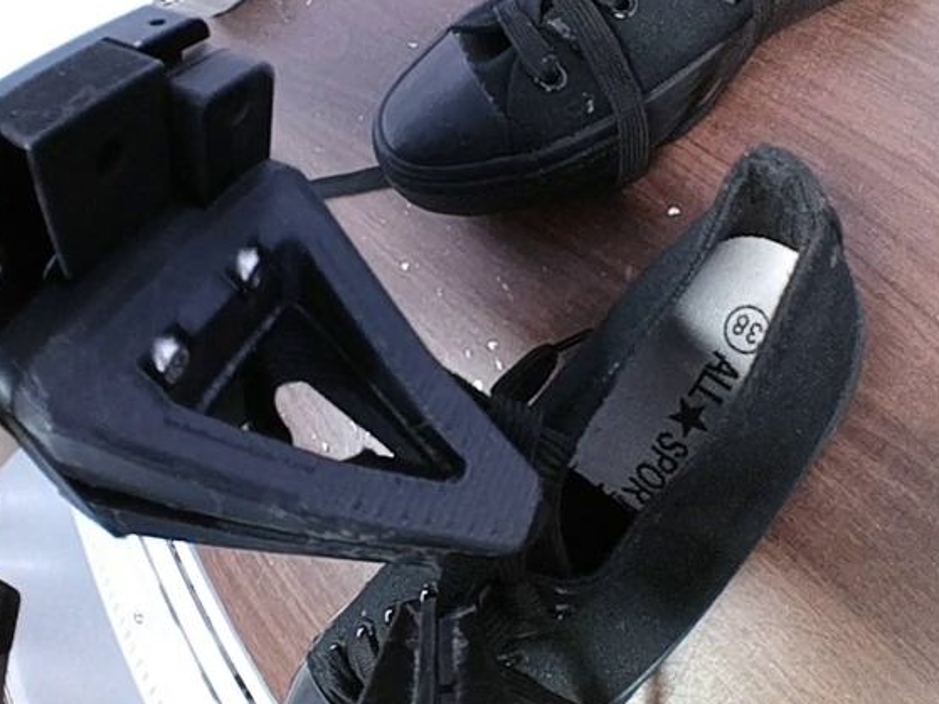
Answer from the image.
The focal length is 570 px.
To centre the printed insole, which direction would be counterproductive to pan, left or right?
left
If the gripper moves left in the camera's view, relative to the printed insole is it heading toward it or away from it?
away from it
